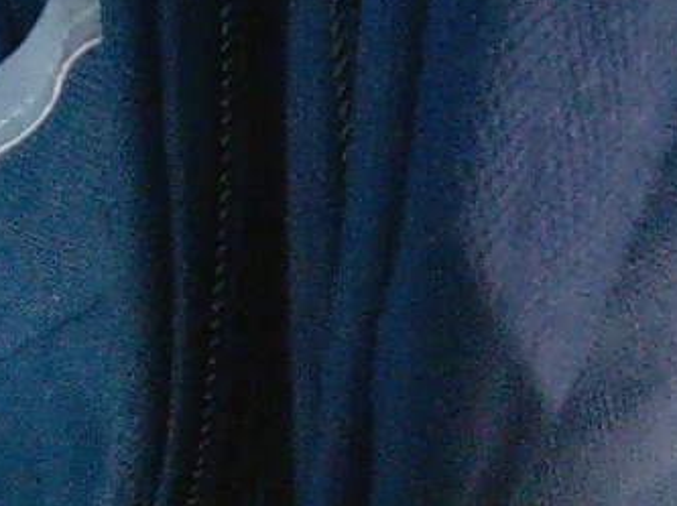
(1) Does pixel (407, 356) or pixel (661, 311) sit farther from the camera?
Solution: The more distant is pixel (661, 311).
(2) Does pixel (401, 78) or pixel (663, 454) sit farther from the camera?
Solution: The more distant is pixel (663, 454).
(3) Does pixel (326, 177) or pixel (671, 456) sit farther from the camera?
Solution: The more distant is pixel (671, 456).
(4) Tell me the distance between the camera and pixel (596, 198). (Unit: inches)
Solution: The camera is 3.0 in from pixel (596, 198).
(5) What is the Euclidean distance between pixel (326, 177) and pixel (401, 78) in inches?
Solution: The distance is about 0.5 in.
(6) What's the as-the-crow-flies distance from pixel (663, 454) to pixel (407, 356) in inches?
Solution: ~3.3 in
